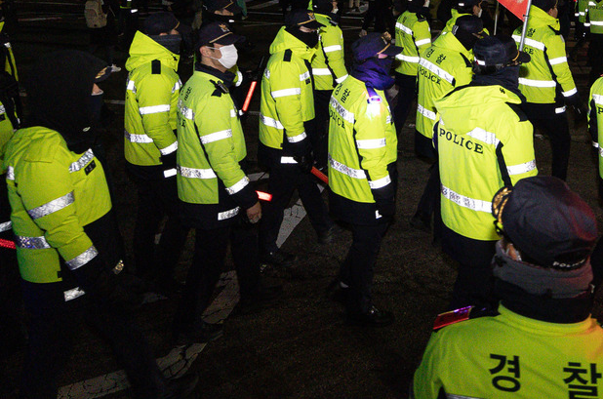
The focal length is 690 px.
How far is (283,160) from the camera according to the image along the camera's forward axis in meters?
5.46

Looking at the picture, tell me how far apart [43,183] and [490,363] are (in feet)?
8.14

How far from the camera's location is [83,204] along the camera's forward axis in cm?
370

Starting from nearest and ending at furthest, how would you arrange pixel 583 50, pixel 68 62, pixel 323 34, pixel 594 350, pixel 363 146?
pixel 594 350 < pixel 68 62 < pixel 363 146 < pixel 323 34 < pixel 583 50

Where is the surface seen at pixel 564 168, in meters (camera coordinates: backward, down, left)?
(-6.69, -0.29, -2.64)

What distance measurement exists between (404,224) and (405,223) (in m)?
0.03

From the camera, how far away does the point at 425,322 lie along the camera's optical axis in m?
4.93

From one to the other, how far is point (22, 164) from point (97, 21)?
10.3 m

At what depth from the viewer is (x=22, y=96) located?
11.7 m

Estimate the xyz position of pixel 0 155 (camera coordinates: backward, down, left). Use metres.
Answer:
(-5.03, -0.32, 1.92)

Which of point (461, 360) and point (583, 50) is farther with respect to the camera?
point (583, 50)

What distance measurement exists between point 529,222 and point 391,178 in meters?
2.99

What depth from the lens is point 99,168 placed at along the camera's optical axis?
389cm

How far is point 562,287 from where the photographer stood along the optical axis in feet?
5.31

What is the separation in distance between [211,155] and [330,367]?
1511 mm

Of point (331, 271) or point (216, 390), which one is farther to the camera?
point (331, 271)

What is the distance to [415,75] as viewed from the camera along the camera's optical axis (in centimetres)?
789

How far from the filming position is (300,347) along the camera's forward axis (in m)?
4.81

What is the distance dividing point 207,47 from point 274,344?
200cm

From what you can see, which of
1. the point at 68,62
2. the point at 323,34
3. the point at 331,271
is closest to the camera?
the point at 68,62

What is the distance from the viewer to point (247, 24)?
19.3 m

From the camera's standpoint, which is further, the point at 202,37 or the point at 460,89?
the point at 202,37

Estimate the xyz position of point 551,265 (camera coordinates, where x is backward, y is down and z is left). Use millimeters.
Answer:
(-1611, 162, -595)
